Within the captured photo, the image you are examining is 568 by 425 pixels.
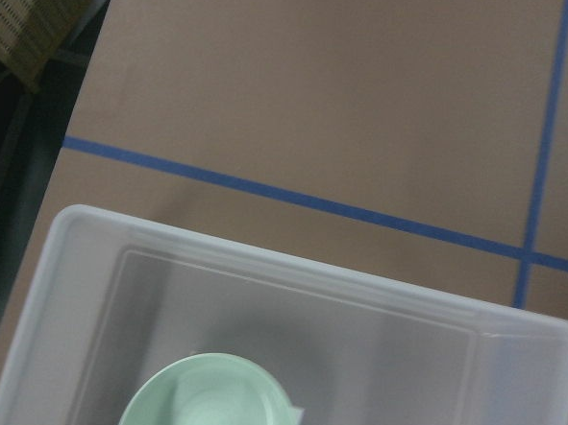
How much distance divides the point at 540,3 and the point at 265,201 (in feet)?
1.039

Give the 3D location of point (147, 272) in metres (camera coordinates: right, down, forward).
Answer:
(-0.107, 0.048, 0.349)

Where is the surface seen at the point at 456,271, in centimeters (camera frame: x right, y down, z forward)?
(14.3, 4.9, 37.1)

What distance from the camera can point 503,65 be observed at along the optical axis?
40.4cm

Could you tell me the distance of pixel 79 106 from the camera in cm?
36.7

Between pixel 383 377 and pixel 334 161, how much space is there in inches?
7.05

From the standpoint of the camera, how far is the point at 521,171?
390 mm

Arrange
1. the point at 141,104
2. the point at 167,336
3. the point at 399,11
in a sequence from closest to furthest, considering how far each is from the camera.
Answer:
the point at 167,336, the point at 141,104, the point at 399,11

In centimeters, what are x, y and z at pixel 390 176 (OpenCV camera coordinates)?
(9.0, -3.1, 38.0)

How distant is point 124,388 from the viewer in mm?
334

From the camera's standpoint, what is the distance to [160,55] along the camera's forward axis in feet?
1.245

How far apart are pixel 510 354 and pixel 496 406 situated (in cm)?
4.1

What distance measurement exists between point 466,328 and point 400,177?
0.444 feet

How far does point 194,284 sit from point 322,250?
0.106m

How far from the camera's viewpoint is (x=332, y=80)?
0.389 meters

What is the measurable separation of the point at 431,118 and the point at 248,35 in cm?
17.4

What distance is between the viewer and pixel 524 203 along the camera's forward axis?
1.264 ft

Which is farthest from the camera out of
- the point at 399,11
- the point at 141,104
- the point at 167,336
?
the point at 399,11

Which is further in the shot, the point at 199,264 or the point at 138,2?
the point at 138,2

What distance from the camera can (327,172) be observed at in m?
0.376

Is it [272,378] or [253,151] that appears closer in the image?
[272,378]

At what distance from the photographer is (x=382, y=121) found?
387 millimetres
